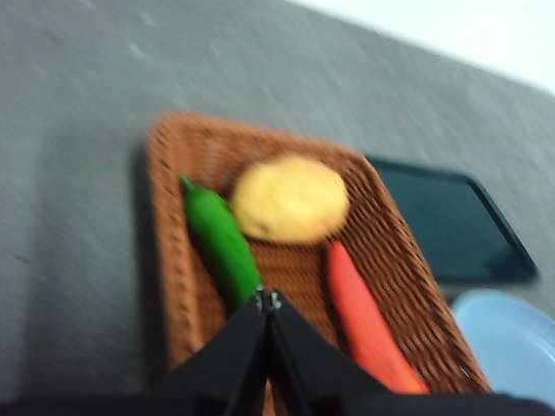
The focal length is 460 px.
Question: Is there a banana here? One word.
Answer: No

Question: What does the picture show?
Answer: A dark gripper reaches over a brown basket holding green, yellow and red food-like items on a grey surface.

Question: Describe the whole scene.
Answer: A brown basket with a long green item, a rounded yellow item and a long red item sits on a grey surface. A dark tray and a pale blue round dish are to its right. Dark gripper fingers show at the bottom edge.

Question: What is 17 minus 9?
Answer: 17 minus 9 is 8.

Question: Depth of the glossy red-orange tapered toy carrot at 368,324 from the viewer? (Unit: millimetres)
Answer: about 311 millimetres

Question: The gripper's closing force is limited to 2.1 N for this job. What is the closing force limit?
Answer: The closing force limit is 2.1 N.

